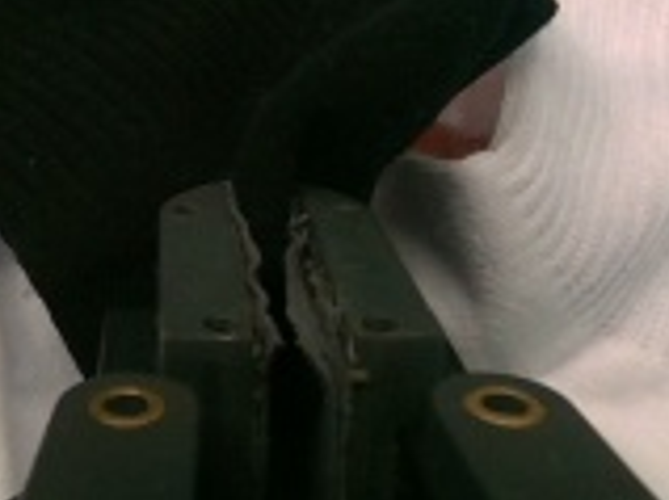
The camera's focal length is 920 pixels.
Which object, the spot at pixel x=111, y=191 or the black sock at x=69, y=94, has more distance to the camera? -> the black sock at x=69, y=94
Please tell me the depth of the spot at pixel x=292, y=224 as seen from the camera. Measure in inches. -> approximately 4.0 in
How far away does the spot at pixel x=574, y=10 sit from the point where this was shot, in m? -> approximately 0.165 m
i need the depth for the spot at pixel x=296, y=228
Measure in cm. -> approximately 10.0 cm
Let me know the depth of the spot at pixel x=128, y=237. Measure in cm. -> approximately 10.7 cm
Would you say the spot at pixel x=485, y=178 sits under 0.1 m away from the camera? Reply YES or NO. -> NO
